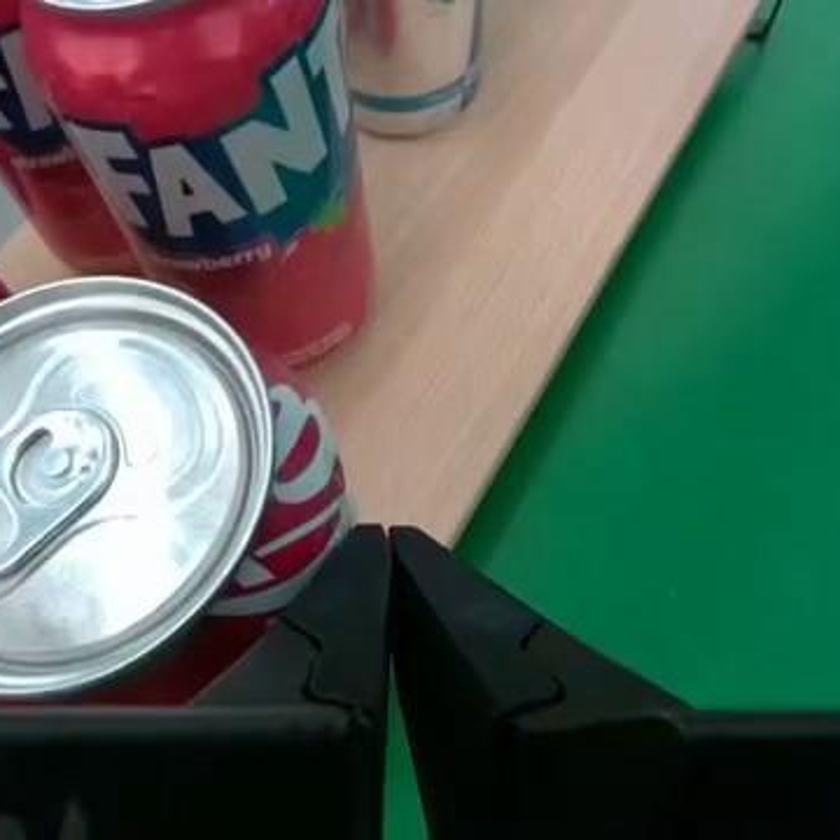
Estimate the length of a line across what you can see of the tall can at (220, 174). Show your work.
Physical size ≈ 5.9 cm
Edge pixels: (106, 190), (358, 156)
Size in pixels = √((358 - 106)² + (190 - 156)²) = 254 px
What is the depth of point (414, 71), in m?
0.246
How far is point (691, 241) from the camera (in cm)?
28.9
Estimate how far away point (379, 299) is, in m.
0.235
